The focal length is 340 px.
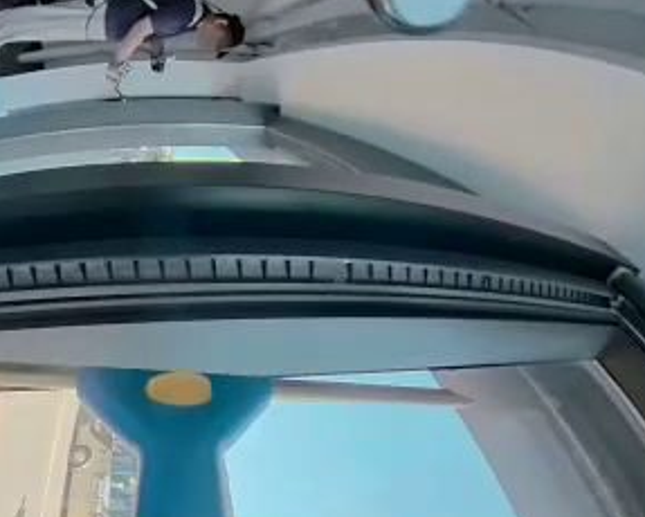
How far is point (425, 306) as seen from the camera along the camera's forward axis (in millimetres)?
260

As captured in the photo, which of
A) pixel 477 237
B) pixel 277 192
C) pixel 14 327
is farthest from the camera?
pixel 477 237

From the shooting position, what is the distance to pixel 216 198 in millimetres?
203

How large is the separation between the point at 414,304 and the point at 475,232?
93 mm

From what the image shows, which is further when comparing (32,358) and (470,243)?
(470,243)

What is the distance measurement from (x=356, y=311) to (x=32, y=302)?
7.92 inches

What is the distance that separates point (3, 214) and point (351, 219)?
0.220 m

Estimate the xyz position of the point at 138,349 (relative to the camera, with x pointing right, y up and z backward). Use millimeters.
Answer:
(-104, -49, -172)

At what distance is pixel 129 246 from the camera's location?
174 millimetres

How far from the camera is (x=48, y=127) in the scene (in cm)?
135.0

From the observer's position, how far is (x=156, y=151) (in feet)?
5.292

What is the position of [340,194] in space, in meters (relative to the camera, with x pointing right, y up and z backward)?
(0.012, 0.042, -0.241)

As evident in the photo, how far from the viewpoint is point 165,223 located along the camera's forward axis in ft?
0.625

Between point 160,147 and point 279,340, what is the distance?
1.718 meters

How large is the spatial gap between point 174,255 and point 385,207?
0.150 meters

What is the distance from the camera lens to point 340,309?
22.8 cm

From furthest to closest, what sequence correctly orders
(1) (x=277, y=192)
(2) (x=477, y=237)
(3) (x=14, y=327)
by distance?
(2) (x=477, y=237) → (1) (x=277, y=192) → (3) (x=14, y=327)

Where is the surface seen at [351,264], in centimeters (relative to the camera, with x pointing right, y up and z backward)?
(1.8, -0.3, -22.5)

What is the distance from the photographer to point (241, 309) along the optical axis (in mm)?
197

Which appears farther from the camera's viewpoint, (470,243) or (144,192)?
(470,243)

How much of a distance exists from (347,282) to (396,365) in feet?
0.291

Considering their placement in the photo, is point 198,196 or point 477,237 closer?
point 198,196

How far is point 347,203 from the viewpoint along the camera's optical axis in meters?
0.243
